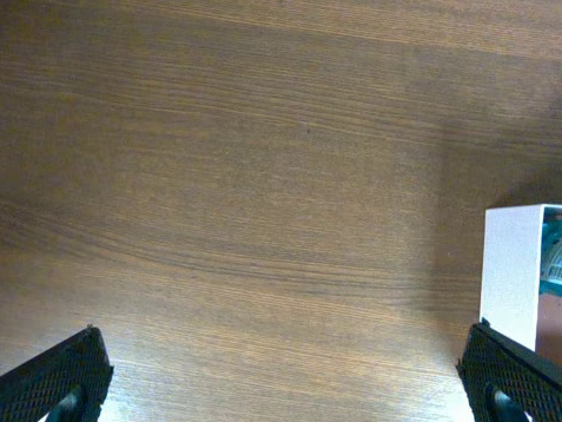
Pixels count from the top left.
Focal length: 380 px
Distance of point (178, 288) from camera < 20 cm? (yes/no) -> No
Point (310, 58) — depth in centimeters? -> 40.5
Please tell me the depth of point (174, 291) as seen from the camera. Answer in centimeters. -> 40.3
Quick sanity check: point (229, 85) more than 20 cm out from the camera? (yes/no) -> Yes
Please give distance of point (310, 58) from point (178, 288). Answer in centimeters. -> 28.0
